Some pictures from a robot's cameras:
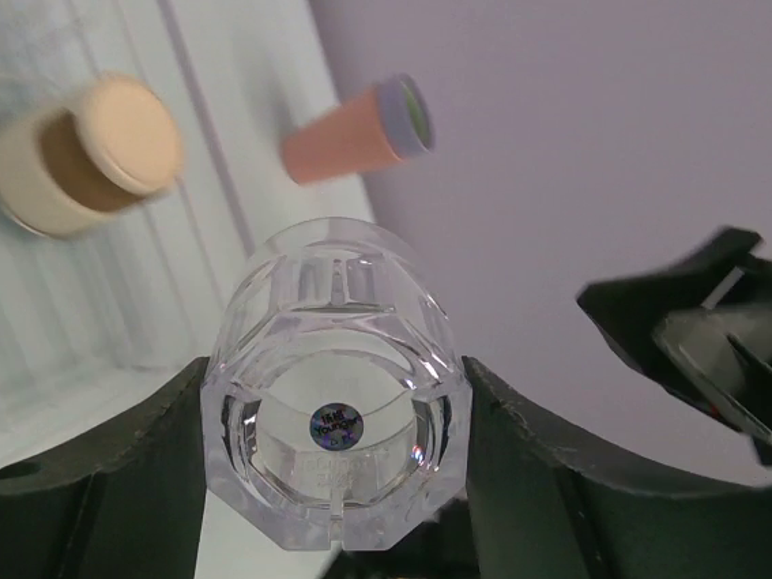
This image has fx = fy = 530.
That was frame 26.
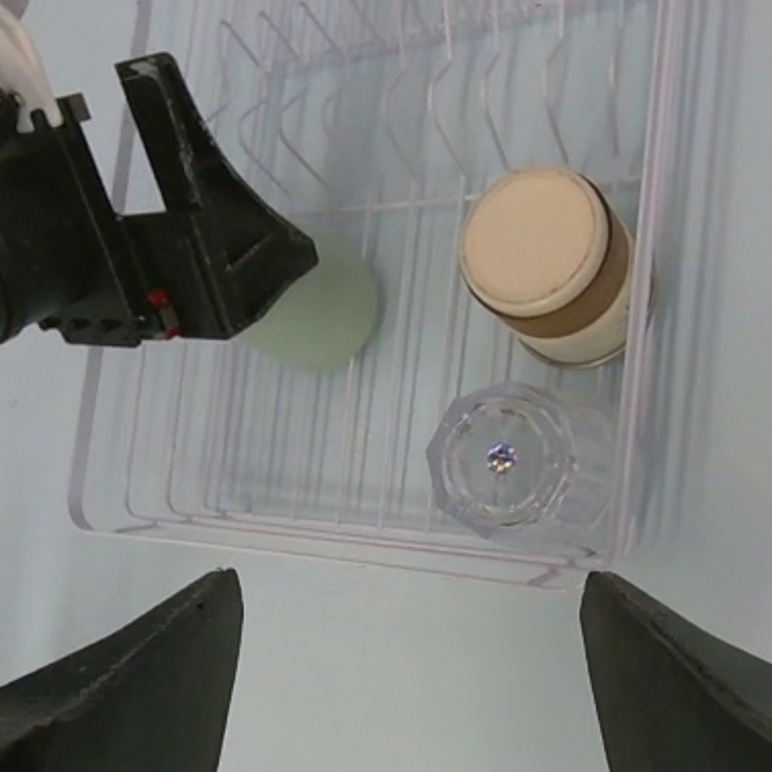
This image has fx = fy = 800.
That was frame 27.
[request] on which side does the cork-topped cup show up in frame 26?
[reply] Left.
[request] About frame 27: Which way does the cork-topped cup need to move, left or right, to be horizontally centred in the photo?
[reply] Left.
